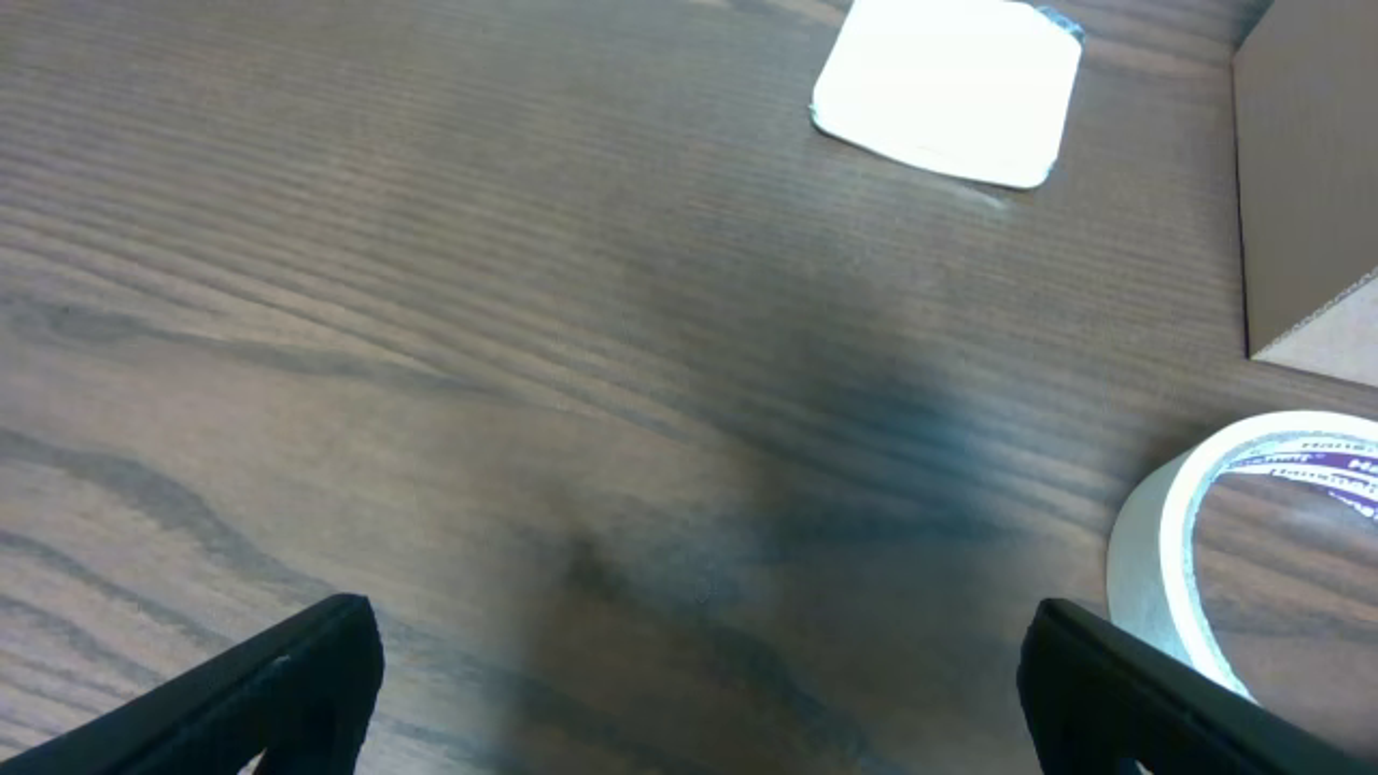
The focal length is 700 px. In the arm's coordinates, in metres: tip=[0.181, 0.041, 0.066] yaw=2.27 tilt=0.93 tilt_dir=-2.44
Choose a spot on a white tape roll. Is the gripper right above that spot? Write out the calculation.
White tape roll: pixel (1314, 448)
Going straight down, the gripper lands at: (692, 683)
Error right in the image ~ 0.153 m
Error up in the image ~ 0.052 m
Image right, in the arm's axes = (cos(yaw), sin(yaw)) = (cos(2.27), sin(2.27)) = (-0.644, 0.765)
Image up, in the arm's axes = (-sin(yaw), cos(yaw)) = (-0.765, -0.644)
Move = error right * image right + error up * image up = 0.153 * (-0.644, 0.765) + 0.052 * (-0.765, -0.644) = (-0.138, 0.084) m
Goal = tip + move = (0.181, 0.041) + (-0.138, 0.084) = (0.043, 0.125) m
Length of the move = sqrt((-0.138)**2 + 0.084**2) = 0.162 m
Lined up (within 0.02 m)? 0.162 >= 0.02, so no
